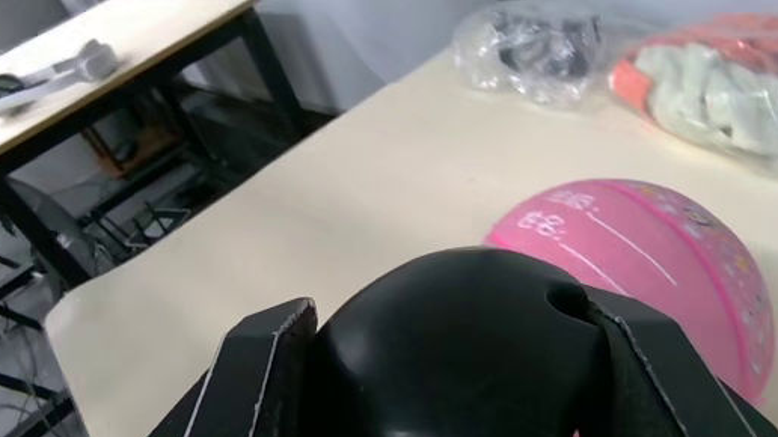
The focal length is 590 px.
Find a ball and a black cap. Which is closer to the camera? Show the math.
Ball: at (662, 253), depth ~ 28.8 cm
Black cap: at (444, 369), depth ~ 7.5 cm
Compare the depths: 7.5 < 28.8
Closer: black cap
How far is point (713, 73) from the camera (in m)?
0.547
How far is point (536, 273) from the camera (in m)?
0.090
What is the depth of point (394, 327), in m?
0.081
